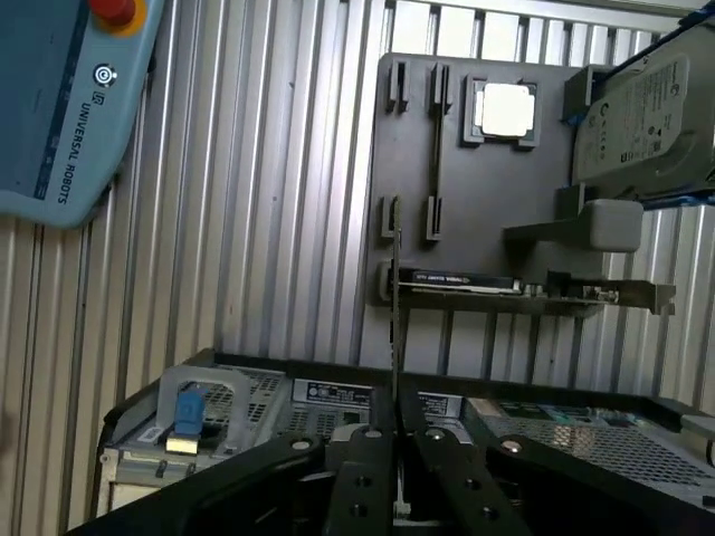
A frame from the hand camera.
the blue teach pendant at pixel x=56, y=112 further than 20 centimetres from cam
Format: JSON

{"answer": true}

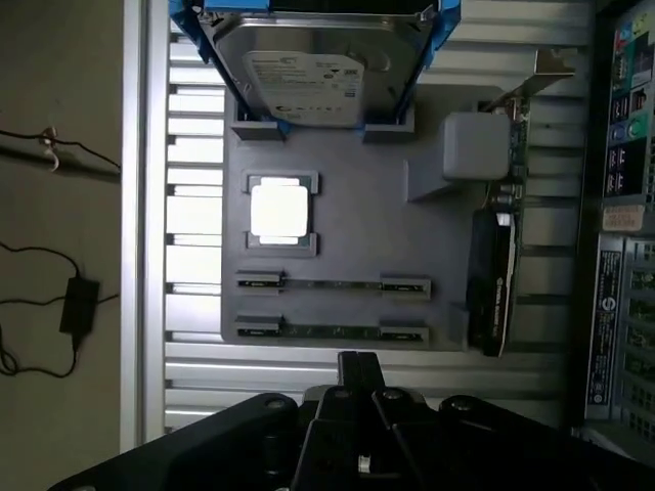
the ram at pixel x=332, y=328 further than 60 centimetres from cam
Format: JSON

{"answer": false}

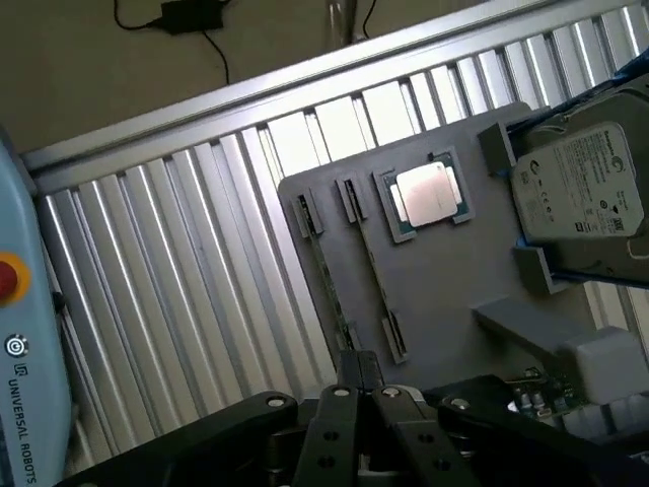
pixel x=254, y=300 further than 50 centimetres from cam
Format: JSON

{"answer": false}

